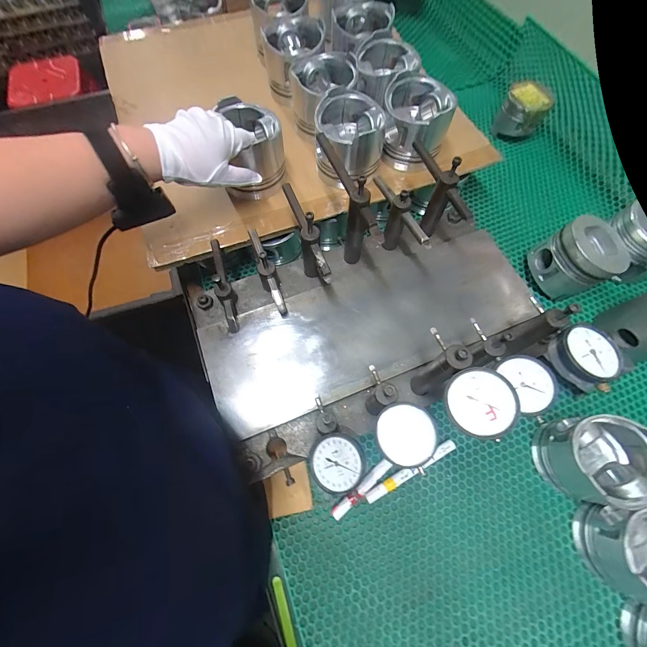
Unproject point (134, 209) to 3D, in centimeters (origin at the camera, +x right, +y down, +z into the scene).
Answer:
(-23.9, -14.5, 39.1)

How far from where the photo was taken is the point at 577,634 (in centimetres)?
38.1

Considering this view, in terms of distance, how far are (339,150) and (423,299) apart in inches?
10.34

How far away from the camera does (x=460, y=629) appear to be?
38.2 cm

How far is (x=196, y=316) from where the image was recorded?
424mm

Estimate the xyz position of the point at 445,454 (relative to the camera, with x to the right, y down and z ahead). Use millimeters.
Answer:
(175, 188, 444)

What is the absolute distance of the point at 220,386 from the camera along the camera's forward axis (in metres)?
0.37

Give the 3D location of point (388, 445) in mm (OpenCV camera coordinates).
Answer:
(58, 110, 277)

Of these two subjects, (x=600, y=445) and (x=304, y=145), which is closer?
(x=600, y=445)

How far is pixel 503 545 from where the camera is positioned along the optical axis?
41.5cm

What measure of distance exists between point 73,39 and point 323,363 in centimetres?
234.2

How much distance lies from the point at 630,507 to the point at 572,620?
16.6 centimetres

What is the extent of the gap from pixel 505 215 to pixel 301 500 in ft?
2.15

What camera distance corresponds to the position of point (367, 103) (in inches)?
19.18

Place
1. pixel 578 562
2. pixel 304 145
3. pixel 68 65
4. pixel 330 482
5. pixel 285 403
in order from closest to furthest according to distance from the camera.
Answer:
1. pixel 330 482
2. pixel 285 403
3. pixel 578 562
4. pixel 304 145
5. pixel 68 65

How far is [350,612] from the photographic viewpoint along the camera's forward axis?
390 mm

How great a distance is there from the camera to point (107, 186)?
329 millimetres

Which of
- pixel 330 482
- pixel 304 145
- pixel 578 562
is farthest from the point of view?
pixel 304 145

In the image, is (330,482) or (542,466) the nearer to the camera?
(330,482)

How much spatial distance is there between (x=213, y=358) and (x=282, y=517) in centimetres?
24.4

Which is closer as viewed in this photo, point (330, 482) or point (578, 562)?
point (330, 482)

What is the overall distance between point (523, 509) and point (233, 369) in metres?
0.44

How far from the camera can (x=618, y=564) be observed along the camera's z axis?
39.9cm
